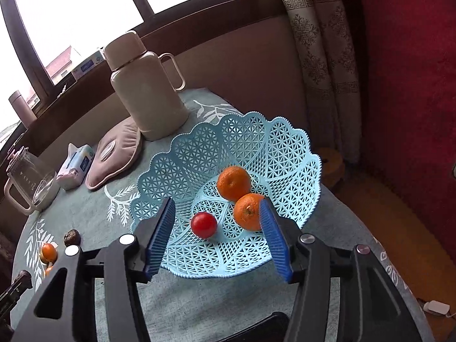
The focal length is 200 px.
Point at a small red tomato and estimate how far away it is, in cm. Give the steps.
Pixel: (204, 224)
Opposite edges: (194, 234), (213, 215)
Apparent size = √((213 − 194)² + (234 − 215)²) = 27 px
Real size ≈ 2.7 cm
Depth = focal length × real size / apparent size = 200 × 2.7 / 27 = 20.0 cm
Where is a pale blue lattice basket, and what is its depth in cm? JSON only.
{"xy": [284, 148], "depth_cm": 22.5}
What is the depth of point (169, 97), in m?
0.405
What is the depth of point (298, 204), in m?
0.172
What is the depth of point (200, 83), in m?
0.672
